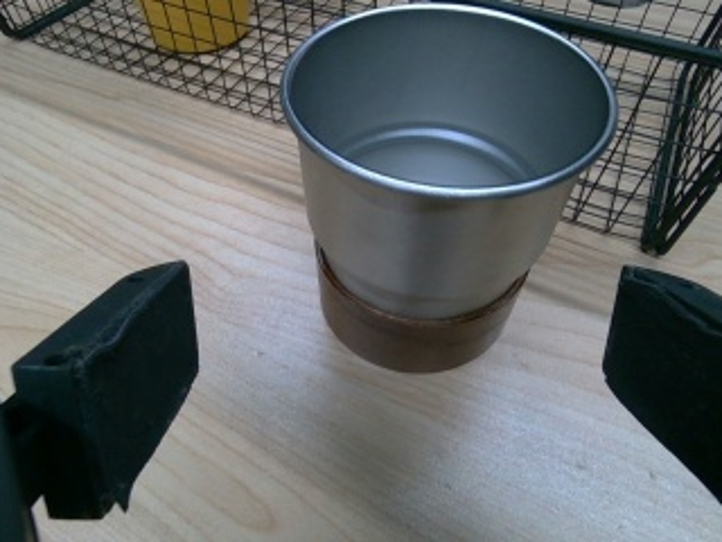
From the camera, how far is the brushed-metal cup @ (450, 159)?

16.4 centimeters from the camera.

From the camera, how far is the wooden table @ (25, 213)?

20.6 centimeters from the camera.

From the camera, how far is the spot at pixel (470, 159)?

16.4 centimeters from the camera.

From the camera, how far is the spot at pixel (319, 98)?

13.6 centimeters from the camera.

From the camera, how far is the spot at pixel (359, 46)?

13.9 centimeters from the camera.

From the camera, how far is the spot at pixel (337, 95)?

14.3 centimeters from the camera.

